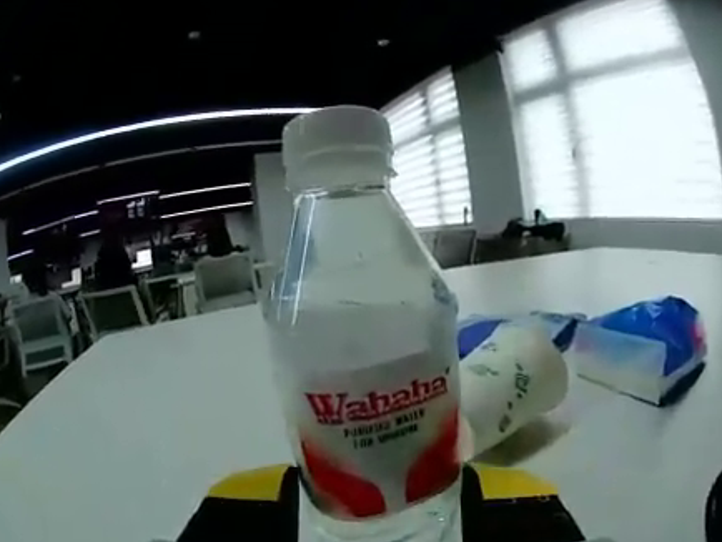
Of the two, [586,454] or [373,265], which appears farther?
[586,454]

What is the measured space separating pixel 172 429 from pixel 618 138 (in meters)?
3.158

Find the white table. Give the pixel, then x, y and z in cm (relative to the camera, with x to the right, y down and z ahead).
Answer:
[112,431], at (-25.6, 15.2, 26.2)

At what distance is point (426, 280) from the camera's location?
0.088m

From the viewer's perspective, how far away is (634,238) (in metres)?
2.124

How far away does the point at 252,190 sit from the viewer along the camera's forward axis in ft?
17.900

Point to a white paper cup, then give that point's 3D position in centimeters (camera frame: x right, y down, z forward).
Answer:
(516, 378), at (9.4, 6.4, 19.1)

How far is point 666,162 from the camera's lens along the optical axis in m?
1.772

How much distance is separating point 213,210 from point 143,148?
1547 mm

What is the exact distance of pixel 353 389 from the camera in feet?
0.265

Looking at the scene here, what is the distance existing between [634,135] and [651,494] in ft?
9.743

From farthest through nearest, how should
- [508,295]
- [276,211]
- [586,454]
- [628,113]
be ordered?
[276,211] > [628,113] > [508,295] > [586,454]

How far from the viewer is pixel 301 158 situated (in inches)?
3.50

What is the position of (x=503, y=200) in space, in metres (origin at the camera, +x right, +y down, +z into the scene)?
(1.479, -0.770, 3.448)

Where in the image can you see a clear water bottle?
(366, 364)

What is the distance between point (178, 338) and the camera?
2.118 feet

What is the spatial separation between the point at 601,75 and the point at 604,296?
2780mm

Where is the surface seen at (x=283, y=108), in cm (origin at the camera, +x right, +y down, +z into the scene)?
(-106.6, -219.8, 432.9)

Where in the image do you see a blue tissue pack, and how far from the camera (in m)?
[644, 349], 0.206 m

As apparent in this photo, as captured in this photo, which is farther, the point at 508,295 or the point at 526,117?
the point at 526,117

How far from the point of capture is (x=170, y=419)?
11.43 inches
